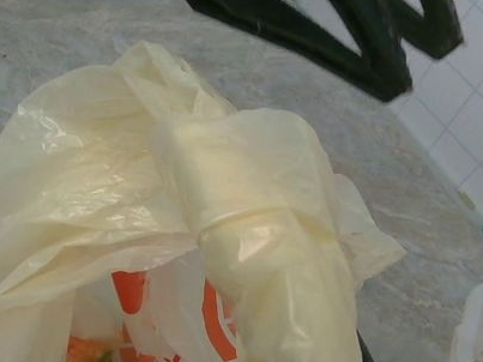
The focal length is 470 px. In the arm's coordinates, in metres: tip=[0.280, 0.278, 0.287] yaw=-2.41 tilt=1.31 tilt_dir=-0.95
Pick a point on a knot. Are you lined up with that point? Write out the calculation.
Knot: pixel (236, 181)
Where the gripper would land, going straight down: below the picture
Gap right in the picture ≈ -0.026 m
Gap up in the picture ≈ 0.009 m
Picture right, in the arm's axes = (cos(yaw), sin(yaw)) = (cos(-2.41), sin(-2.41)) = (-0.744, -0.668)
Picture up, in the arm's axes = (-sin(yaw), cos(yaw)) = (0.668, -0.744)
Move = gap right × picture right + gap up × picture up = -0.026 × (-0.744, -0.668) + 0.009 × (0.668, -0.744) = (0.025, 0.011) m
Goal = tip + move = (0.280, 0.278) + (0.025, 0.011) = (0.305, 0.289) m
Length of the move = √(0.025² + 0.011²) = 0.027 m
Lined up (within 0.02 m)? 0.027 ≥ 0.02, so no
